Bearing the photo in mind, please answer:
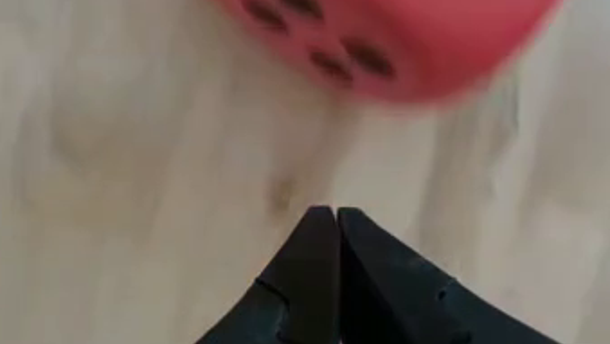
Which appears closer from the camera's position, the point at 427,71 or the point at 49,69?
the point at 427,71

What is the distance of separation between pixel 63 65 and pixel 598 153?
0.708 feet

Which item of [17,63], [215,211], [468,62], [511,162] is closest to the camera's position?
[468,62]

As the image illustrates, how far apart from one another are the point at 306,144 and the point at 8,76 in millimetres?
98

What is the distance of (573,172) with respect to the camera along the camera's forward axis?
24.9 centimetres

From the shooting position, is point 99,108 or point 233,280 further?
point 233,280

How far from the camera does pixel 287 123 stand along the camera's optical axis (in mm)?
201

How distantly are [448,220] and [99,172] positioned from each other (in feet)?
0.426

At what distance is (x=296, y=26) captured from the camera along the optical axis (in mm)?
161

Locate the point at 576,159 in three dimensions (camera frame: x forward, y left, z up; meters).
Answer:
(0.249, -0.114, 0.006)

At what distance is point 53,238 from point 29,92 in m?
0.045

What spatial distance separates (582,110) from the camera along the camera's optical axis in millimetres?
248

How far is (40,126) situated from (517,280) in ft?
0.619

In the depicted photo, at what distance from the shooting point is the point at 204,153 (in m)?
0.191

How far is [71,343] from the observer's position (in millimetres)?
181

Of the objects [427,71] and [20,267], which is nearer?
[427,71]

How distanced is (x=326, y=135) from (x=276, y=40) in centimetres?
4.0

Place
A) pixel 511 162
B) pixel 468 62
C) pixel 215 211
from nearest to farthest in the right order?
pixel 468 62
pixel 215 211
pixel 511 162

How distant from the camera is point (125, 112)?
18.1 centimetres

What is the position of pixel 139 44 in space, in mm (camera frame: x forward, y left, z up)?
(180, 53, 41)

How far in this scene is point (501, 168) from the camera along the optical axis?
9.26 inches

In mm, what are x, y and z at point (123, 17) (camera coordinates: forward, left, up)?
(178, 57, 49)

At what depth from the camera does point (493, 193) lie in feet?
0.771
